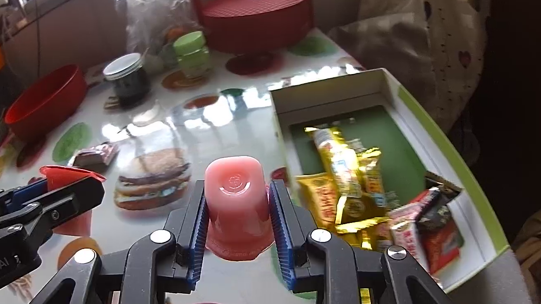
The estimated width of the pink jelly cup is 2.5 cm.
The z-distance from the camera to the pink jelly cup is 9.5 cm.
